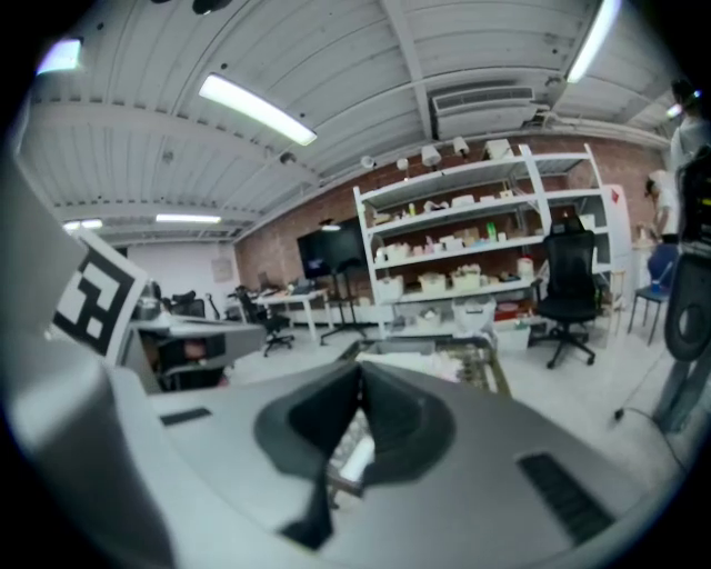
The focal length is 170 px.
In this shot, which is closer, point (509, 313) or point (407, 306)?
point (509, 313)

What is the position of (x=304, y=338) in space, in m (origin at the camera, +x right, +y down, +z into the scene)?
(-0.942, 1.007, 2.693)

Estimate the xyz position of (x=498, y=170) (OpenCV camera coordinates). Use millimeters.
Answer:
(1534, -1212, 1338)

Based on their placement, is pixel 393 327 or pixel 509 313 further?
pixel 393 327

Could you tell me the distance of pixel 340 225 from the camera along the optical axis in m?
2.22

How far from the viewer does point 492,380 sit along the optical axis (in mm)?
405

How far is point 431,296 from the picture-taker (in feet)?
5.45

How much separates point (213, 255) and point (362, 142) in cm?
491.3

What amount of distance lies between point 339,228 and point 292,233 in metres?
1.52

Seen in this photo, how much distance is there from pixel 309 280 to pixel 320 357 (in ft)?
4.40

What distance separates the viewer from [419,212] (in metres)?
2.17

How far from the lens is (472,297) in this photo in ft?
5.91

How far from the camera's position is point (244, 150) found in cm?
149.9

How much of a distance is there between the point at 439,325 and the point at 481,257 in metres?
1.05

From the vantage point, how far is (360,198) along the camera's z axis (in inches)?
73.59

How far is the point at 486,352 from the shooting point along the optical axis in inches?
19.92

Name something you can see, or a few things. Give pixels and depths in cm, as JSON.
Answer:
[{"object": "table", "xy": [490, 361], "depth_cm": 47.1}]

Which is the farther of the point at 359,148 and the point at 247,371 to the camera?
the point at 359,148
